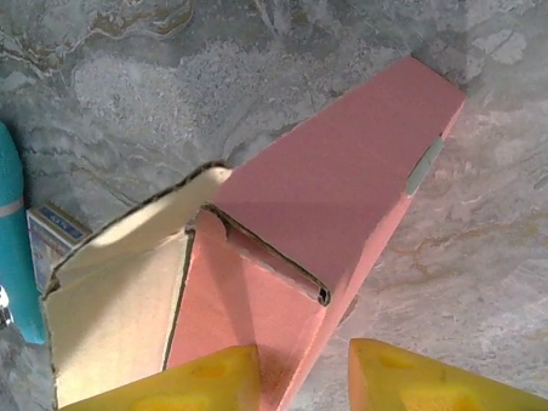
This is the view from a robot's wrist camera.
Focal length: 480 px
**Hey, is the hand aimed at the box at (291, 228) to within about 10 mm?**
no

